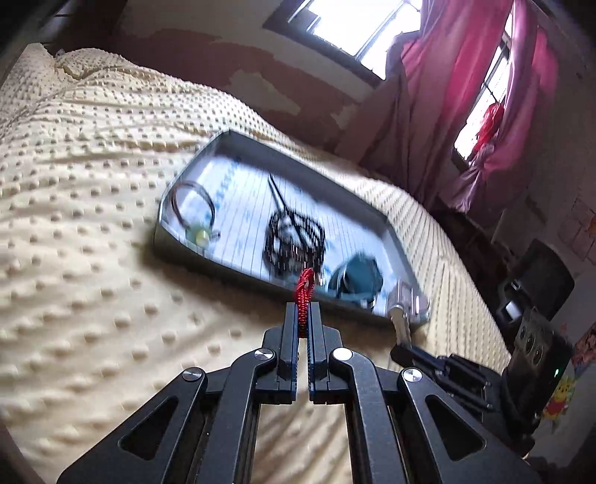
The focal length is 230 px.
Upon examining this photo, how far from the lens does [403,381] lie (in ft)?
0.20

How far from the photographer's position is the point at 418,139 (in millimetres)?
950

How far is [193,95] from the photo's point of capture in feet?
1.25

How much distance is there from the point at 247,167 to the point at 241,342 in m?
0.25

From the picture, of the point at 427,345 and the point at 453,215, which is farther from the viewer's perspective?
the point at 453,215

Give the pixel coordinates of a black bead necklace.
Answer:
(294, 238)

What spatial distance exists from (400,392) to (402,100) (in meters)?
1.26

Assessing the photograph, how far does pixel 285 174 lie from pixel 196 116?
20.3 centimetres

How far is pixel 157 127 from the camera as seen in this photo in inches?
9.74

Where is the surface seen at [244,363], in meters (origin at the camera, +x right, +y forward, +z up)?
(-0.019, 0.072, -0.040)

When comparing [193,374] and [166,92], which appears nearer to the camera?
[193,374]

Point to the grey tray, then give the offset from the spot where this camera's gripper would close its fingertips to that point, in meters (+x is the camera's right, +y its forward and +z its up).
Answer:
(209, 263), offset (-0.066, 0.028, 0.026)

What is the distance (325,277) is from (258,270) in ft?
0.26

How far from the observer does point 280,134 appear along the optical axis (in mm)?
652

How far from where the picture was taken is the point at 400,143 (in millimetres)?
1003

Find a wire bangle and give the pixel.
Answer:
(194, 209)

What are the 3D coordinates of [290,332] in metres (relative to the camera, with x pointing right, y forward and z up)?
(-0.004, 0.092, -0.034)

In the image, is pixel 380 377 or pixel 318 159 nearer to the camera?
pixel 380 377

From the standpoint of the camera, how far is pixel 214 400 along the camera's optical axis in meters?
0.06

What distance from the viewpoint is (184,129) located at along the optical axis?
29.1cm

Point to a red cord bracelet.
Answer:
(304, 289)
